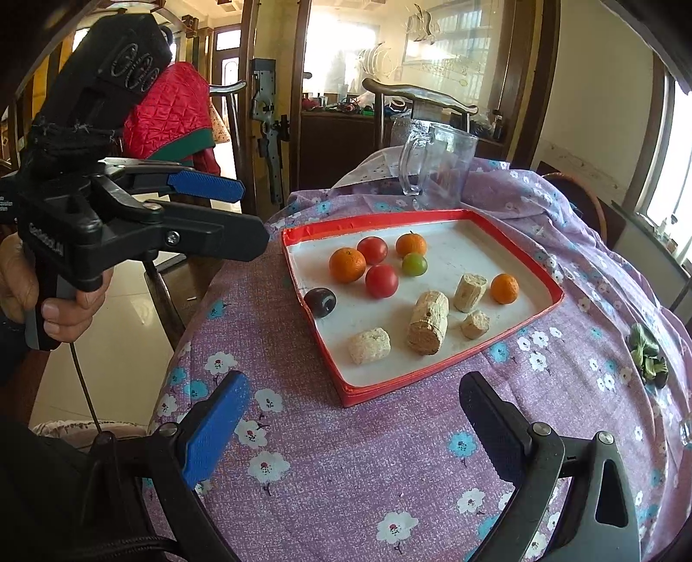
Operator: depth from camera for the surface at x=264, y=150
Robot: 108.5 cm.
